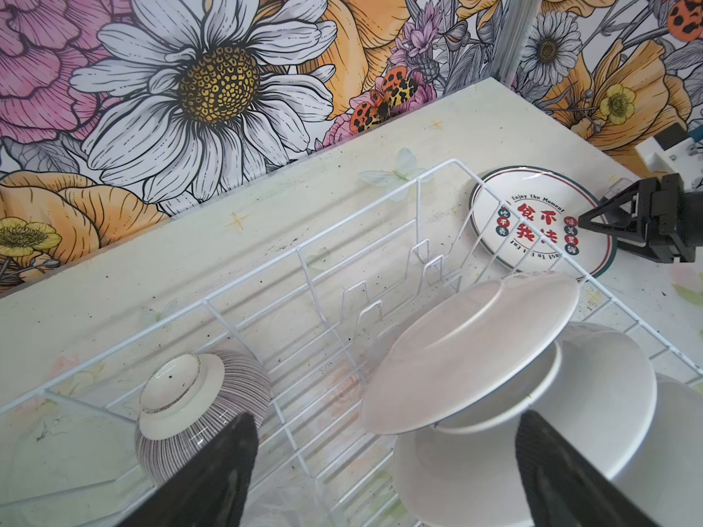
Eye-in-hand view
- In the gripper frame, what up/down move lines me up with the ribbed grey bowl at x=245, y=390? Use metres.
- You'd move 0.126 m down.
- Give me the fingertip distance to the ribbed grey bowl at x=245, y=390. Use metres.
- The gap is 0.216 m.
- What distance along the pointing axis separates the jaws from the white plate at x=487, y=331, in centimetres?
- The white plate at x=487, y=331 is 9.2 cm ahead.
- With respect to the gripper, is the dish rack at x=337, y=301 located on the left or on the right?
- Hmm, left.
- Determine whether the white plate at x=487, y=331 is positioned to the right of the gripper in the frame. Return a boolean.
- true
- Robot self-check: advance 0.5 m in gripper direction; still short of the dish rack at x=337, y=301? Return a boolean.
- false
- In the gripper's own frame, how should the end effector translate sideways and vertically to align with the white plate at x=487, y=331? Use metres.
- You'd move 0.065 m right and 0.038 m down.
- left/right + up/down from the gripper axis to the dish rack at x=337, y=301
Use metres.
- The gripper should go 0.059 m left and 0.123 m down.
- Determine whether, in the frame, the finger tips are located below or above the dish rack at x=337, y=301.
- In the frame, the finger tips are below the dish rack at x=337, y=301.
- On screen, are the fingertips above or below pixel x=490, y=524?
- The fingertips appear above pixel x=490, y=524 in the camera image.
